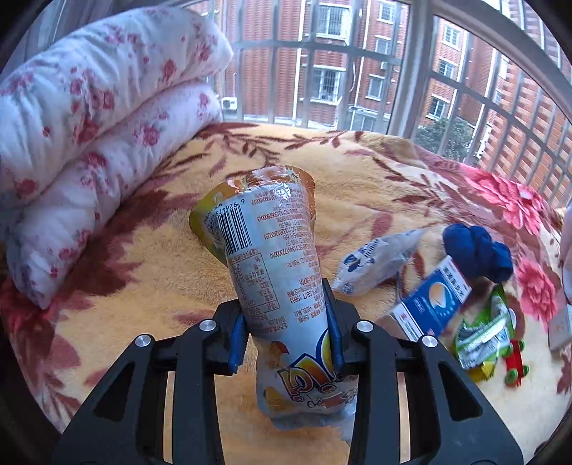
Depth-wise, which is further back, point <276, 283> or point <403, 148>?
point <403, 148>
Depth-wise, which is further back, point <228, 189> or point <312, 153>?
point <312, 153>
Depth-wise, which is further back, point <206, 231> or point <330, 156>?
point <330, 156>
